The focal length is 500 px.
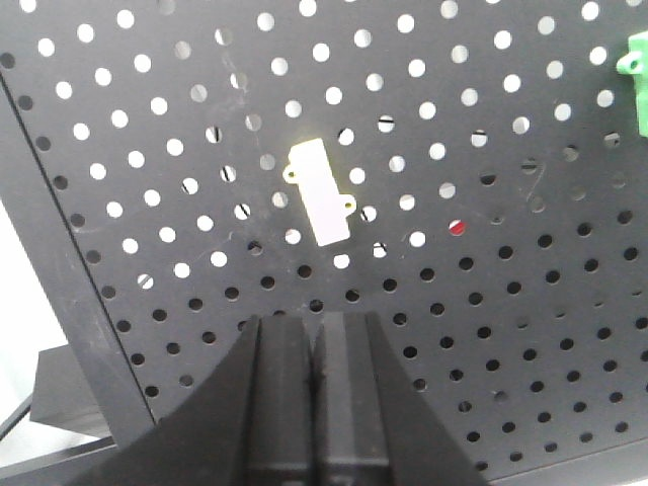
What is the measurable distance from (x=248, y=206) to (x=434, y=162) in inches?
2.87

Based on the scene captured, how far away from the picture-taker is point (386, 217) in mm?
194

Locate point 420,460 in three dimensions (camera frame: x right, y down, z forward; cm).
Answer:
(1.4, 3.2, 6.7)

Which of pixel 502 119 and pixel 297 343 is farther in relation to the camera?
pixel 502 119

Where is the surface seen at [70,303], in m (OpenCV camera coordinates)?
(-0.097, 0.033, 0.202)

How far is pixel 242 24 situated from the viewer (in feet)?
0.579

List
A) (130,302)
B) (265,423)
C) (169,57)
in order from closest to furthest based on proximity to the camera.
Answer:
(265,423)
(169,57)
(130,302)

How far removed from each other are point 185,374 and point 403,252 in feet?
0.344

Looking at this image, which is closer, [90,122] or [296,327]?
[296,327]

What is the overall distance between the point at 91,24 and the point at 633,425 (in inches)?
10.80

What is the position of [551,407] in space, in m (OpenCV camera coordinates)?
(0.103, 0.081, 0.217)

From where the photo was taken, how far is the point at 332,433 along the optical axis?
0.248 ft

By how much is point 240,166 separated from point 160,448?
0.134 metres

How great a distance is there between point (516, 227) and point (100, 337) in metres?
0.172

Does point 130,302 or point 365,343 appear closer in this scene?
point 365,343

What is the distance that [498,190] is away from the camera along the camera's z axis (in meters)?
0.191

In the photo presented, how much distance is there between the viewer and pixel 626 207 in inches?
7.65

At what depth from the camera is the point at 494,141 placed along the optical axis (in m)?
0.187

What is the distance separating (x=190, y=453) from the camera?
0.065 metres

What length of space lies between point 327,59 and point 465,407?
0.156 meters

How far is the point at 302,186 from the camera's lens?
18.2 centimetres

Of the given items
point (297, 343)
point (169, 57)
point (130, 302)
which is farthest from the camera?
point (130, 302)

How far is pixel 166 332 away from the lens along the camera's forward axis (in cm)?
20.7
